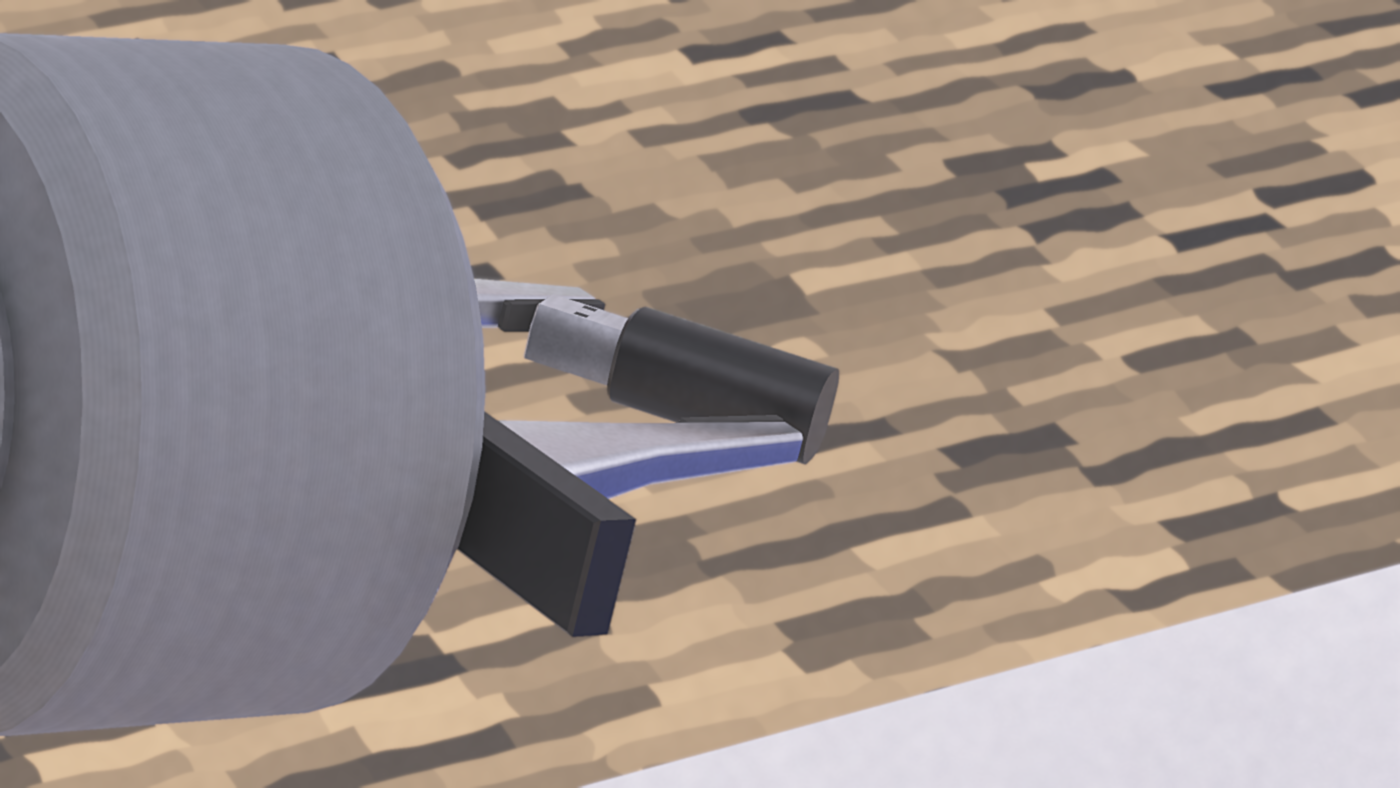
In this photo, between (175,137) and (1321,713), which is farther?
(1321,713)

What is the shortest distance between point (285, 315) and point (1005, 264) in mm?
2465

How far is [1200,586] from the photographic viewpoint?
8.466 feet

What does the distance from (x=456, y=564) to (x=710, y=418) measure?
2.07 metres

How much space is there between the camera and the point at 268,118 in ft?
1.58

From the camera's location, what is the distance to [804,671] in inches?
98.34

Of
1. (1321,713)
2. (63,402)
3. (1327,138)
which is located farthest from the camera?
(1327,138)

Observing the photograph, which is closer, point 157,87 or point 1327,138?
point 157,87

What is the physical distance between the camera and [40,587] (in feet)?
1.52

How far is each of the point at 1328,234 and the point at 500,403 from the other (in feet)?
1.99

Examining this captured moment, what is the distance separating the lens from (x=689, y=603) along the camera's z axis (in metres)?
2.56

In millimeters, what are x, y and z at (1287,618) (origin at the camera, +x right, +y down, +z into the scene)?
(135, 51, 989)

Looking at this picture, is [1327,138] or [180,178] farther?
[1327,138]

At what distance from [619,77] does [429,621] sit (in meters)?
0.72

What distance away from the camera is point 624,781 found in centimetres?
93.1

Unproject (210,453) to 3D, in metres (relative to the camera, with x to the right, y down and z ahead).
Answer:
(-0.052, 0.006, 0.463)

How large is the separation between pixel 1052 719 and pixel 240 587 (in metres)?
0.50

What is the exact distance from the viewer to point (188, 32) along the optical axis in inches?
126.35

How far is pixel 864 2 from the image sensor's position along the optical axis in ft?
10.72

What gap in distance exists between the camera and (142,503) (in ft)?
1.50

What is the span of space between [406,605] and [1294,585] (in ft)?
6.99

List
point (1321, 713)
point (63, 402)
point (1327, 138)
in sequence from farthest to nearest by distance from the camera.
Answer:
point (1327, 138) → point (1321, 713) → point (63, 402)

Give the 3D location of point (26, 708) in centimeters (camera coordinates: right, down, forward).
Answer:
(-7.4, 3.5, 47.5)
